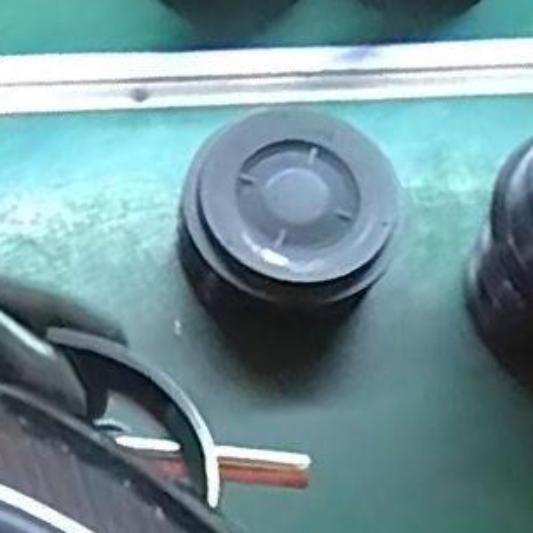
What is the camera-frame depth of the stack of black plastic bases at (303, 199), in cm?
60.6
